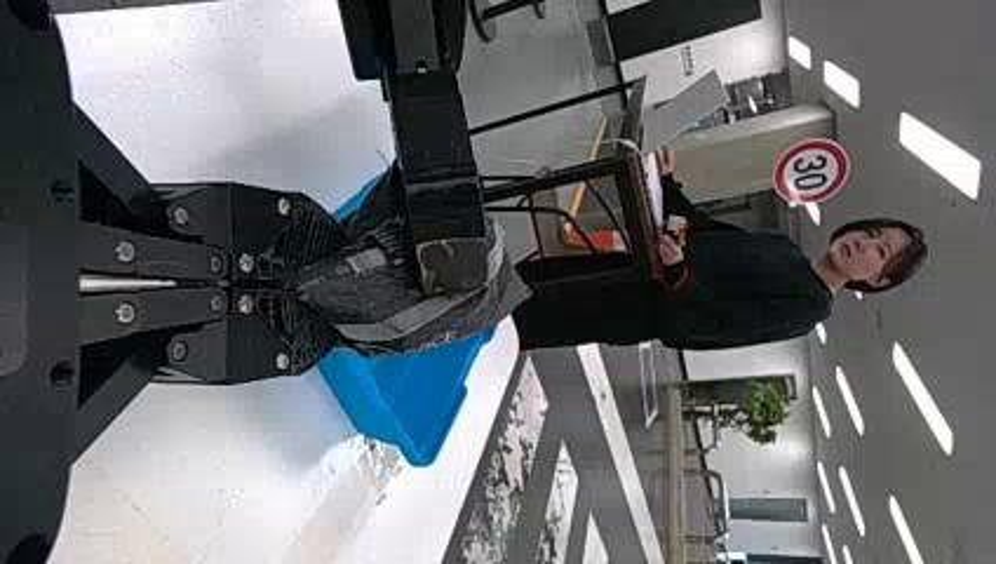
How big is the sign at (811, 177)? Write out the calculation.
True size: about 38.4 cm
Edges: (811, 139), (811, 200)
Apparent size = 200 - 139 = 61 px
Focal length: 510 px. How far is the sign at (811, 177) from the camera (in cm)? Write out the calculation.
Depth = focal length * true size / apparent size = 510 * 38.4 / 61 = 321.0 cm
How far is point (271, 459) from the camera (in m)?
0.399
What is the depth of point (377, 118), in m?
0.586
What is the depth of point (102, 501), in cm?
29.2
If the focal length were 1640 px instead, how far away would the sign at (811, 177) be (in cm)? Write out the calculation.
Depth = focal length * true size / apparent size = 1640 * 38.4 / 61 = 1032.4 cm
